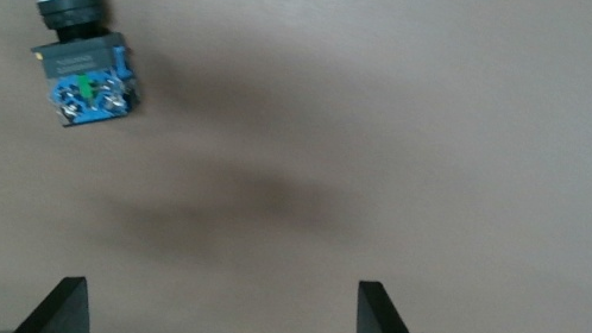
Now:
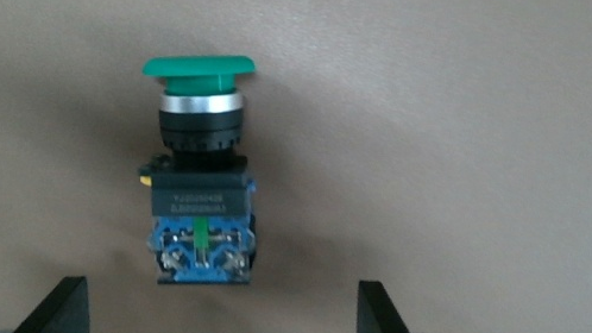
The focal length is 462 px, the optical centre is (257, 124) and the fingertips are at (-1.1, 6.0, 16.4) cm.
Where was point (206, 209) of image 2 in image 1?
[82, 66]
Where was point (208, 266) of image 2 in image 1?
[95, 109]
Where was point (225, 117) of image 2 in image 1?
out of view
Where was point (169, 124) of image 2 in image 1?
[44, 10]
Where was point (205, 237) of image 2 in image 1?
[88, 88]
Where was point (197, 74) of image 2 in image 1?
out of view
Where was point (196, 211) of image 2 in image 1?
[75, 69]
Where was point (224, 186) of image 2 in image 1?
[91, 48]
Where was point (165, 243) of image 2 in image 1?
[62, 98]
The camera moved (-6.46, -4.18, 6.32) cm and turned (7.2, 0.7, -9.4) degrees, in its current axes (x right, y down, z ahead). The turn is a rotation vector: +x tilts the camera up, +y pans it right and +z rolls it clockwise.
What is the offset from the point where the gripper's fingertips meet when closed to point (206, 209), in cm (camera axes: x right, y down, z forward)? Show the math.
In image 1: (82, 66)
Lens distortion: small
Corrected for the turn = (82, 66) rotated by (-7.2, -0.7, 9.4) degrees = (85, 96)
Shift in x = 85 − 206 = -121 px
Pixels from centre = 85 − 257 = -172 px
Depth = (focal length × move right − pixels from centre × move ahead) ÷ shift = (462 × (-6.46) − (-172) × 6.32) ÷ (-121) = (-2984.52 − (-1087.04)) ÷ (-121) = -1897.48 ÷ (-121) = 15.7 cm
Right of the camera = (x − centre x) × depth ÷ focal length = (206 − 257) × 15.7 ÷ 462 = -1.7 cm
Down from the camera = (y − centre y) × depth ÷ focal length = (209 − 124) × 15.7 ÷ 462 = 2.9 cm
From the fingertips = (right, down, depth) − fingertips = (-1.7, 2.9, 15.7) − (-1.1, 6.0, 16.4) = (-0.6, -3.1, -0.7) cm
If I closed now, would that point be between the fingertips? no
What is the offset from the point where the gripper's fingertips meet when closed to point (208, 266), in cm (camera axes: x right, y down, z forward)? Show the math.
In image 1: (95, 109)
Lens distortion: small
Corrected for the turn = (95, 109) rotated by (-7.2, -0.7, 9.4) degrees = (89, 140)
Shift in y = 140 − 266 = -126 px
Pixels from centre = 140 − 124 = 16 px
Depth = (focal length × move down − pixels from centre × move ahead) ÷ shift = (462 × (-4.18) − 16 × 6.32) ÷ (-126) = (-1931.16 − 101.12) ÷ (-126) = -2032.28 ÷ (-126) = 16.1 cm
Right of the camera = (x − centre x) × depth ÷ focal length = (208 − 257) × 16.1 ÷ 462 = -1.7 cm
Down from the camera = (y − centre y) × depth ÷ focal length = (266 − 124) × 16.1 ÷ 462 = 4.9 cm
From the fingertips = (right, down, depth) − fingertips = (-1.7, 4.9, 16.1) − (-1.1, 6.0, 16.4) = (-0.6, -1.1, -0.3) cm
If I closed now, would that point be between the fingertips? maybe
